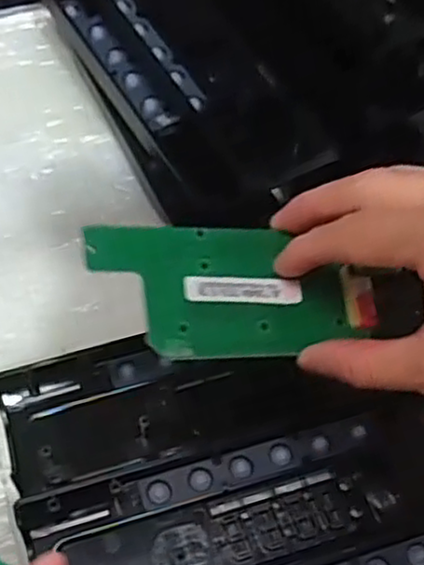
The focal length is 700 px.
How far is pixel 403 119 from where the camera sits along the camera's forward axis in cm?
41.2

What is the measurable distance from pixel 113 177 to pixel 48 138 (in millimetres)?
54

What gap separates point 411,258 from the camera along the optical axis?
0.231 m

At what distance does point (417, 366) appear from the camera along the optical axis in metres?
0.247

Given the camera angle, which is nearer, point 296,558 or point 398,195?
point 398,195

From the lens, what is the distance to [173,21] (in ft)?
1.474

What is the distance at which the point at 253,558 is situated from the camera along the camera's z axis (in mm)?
327

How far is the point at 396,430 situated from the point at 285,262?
13.6cm

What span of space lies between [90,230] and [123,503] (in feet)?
0.473

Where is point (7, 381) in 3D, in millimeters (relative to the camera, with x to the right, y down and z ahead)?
(-107, 52, 359)

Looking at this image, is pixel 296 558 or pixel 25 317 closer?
pixel 296 558

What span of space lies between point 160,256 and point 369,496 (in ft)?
0.561

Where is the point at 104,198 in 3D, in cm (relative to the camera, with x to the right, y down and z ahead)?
(-6.6, -5.0, 43.7)

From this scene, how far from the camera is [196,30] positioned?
44.4 centimetres

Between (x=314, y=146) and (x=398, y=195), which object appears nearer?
(x=398, y=195)

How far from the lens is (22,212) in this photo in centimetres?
43.0

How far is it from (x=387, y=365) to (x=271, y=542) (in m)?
0.130

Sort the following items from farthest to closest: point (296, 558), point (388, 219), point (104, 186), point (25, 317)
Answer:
point (104, 186), point (25, 317), point (296, 558), point (388, 219)

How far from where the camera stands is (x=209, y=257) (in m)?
0.284

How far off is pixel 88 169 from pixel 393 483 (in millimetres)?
262

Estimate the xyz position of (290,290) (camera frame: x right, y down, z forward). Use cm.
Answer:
(3.2, 0.4, 28.9)

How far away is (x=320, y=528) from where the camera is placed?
0.337m

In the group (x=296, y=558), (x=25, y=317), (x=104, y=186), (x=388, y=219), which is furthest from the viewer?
(x=104, y=186)
